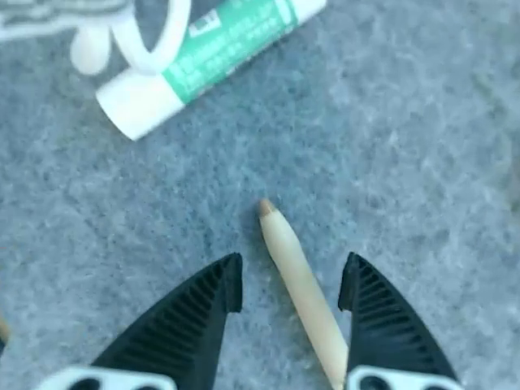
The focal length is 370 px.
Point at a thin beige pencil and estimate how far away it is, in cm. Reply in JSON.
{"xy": [299, 280], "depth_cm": 12.7}
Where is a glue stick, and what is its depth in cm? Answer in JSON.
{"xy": [212, 61], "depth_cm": 11.4}
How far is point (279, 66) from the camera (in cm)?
13.0
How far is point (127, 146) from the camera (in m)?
0.130
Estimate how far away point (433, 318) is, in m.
0.130
